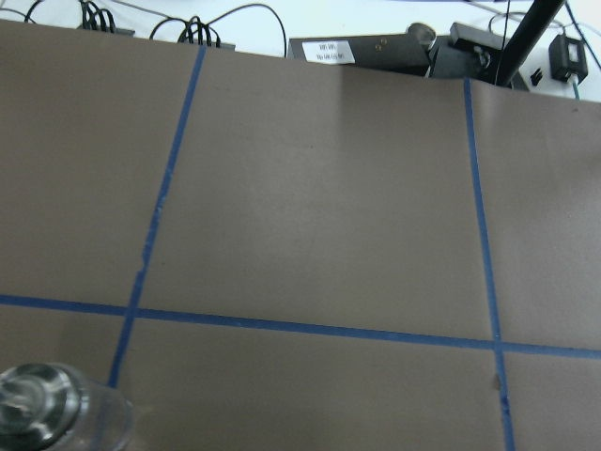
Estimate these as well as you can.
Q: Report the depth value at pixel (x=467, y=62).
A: 78.0 centimeters.
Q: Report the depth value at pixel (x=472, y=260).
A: 53.3 centimeters.
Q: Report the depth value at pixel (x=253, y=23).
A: 80.9 centimeters.
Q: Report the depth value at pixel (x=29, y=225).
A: 48.4 centimeters.
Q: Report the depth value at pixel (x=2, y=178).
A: 50.4 centimeters.
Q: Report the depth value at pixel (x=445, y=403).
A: 45.3 centimeters.
